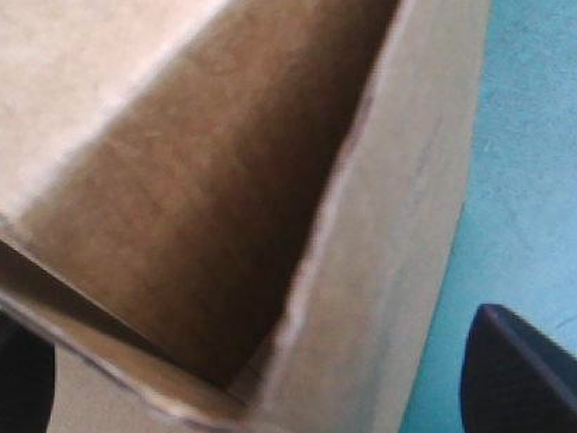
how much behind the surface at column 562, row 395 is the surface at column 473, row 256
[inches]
~6.4 inches.
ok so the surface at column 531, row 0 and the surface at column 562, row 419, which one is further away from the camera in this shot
The surface at column 531, row 0.
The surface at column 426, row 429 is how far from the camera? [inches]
~9.6 inches.
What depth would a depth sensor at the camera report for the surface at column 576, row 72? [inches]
~10.4 inches.
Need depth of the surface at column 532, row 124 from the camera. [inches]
~10.4 inches.
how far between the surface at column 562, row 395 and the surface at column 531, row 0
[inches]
~8.7 inches.
